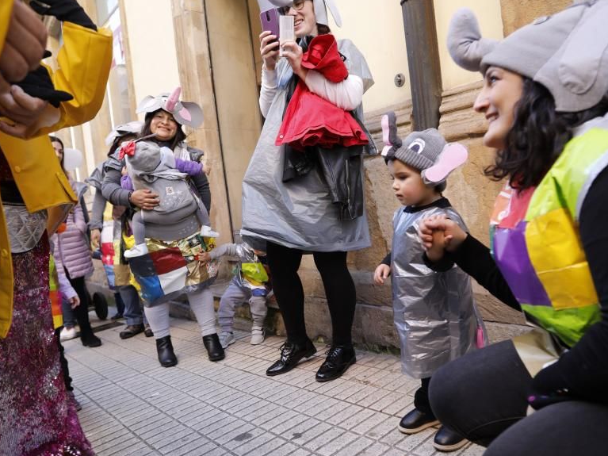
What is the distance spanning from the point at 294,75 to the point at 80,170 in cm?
838

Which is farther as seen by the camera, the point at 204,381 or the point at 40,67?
the point at 204,381

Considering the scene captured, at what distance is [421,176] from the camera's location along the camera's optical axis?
6.87 ft

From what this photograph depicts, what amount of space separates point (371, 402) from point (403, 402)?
16 cm

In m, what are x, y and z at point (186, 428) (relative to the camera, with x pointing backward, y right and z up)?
(-2.53, -0.60, -1.03)

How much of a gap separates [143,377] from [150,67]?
4.10 meters

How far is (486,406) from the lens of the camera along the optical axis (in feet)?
4.43

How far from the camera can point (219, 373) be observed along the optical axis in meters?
3.33

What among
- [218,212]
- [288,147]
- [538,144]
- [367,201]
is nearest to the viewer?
[538,144]

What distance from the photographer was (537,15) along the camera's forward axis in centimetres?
224

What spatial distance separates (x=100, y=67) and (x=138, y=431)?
1.96 meters

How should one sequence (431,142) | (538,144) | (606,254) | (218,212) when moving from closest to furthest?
1. (606,254)
2. (538,144)
3. (431,142)
4. (218,212)

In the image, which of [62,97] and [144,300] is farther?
[144,300]

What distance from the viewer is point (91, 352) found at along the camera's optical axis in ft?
14.8

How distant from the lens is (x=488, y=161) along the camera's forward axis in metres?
2.64

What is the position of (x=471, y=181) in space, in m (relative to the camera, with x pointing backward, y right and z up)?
(-2.72, 0.93, 0.26)

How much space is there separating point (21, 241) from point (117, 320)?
4573 mm

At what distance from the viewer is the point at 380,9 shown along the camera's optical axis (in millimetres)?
3172

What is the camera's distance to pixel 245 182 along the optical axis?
2.91m

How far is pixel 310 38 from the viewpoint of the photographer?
2.77m

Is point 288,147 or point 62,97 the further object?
point 288,147

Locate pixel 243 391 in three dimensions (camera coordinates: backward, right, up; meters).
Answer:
(-2.92, -0.36, -0.97)

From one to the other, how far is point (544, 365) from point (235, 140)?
457cm
